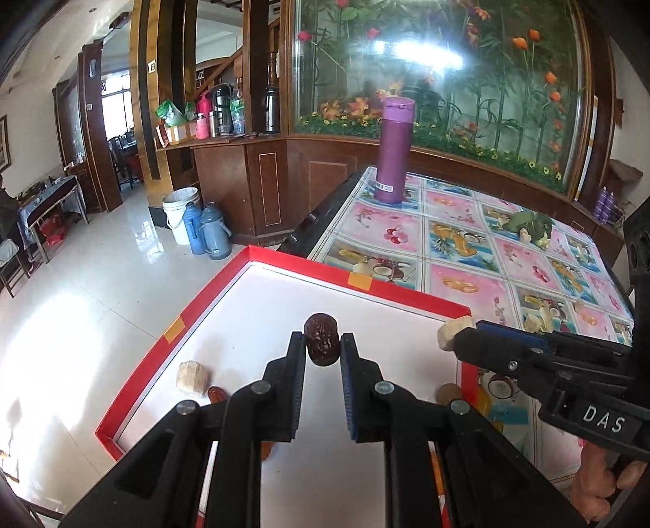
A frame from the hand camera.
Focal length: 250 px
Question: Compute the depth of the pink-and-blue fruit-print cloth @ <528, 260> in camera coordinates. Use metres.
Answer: Approx. 0.354 metres

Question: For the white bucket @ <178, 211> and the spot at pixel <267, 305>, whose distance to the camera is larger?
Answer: The white bucket @ <178, 211>

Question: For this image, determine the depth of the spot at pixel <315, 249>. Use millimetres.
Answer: Approx. 336 millimetres

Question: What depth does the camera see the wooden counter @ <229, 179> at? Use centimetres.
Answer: Approx. 138.6 centimetres

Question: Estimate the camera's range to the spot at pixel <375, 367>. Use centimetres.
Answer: Approx. 9.3 centimetres

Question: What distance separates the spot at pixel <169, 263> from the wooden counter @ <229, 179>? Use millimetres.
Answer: Approx. 720 millimetres

